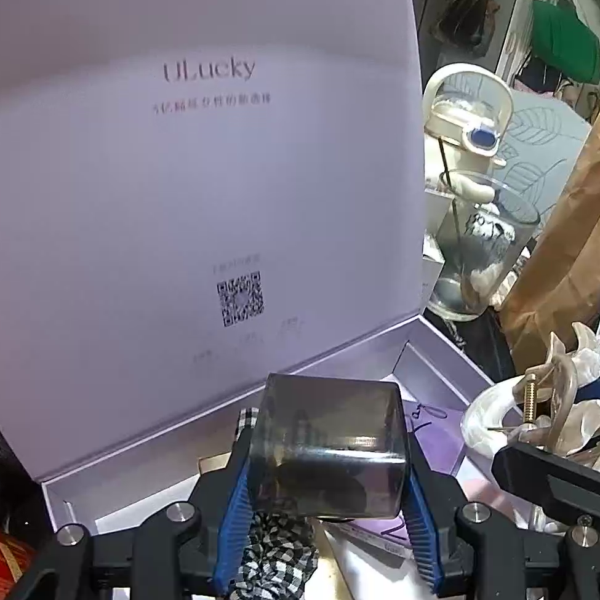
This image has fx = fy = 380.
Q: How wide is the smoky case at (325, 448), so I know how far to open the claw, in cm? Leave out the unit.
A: 4.1
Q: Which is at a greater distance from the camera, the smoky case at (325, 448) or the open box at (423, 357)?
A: open box
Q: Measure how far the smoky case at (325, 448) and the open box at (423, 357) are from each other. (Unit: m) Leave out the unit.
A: 0.147
